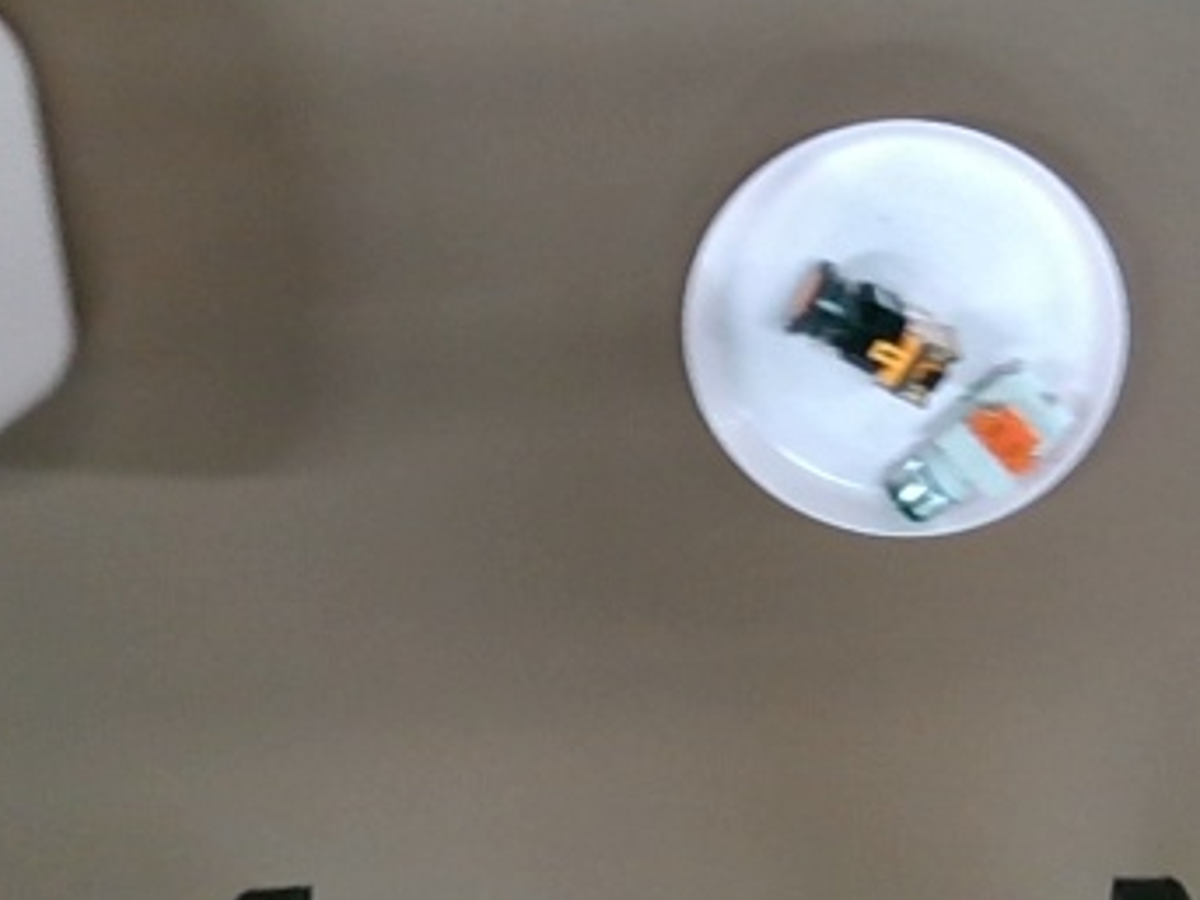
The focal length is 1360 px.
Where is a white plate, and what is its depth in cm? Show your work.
Location: (939, 215)
Edges: (683, 327), (1128, 327)
Size in pixels = 1128 - 683 = 445 px
Actual size ≈ 18.8 cm
Distance from the camera = focal length × actual size / size in pixels = 1360 × 18.8 / 445 = 57.5 cm
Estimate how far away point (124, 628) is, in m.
0.684
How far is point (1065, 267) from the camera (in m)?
0.565
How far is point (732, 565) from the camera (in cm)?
63.9
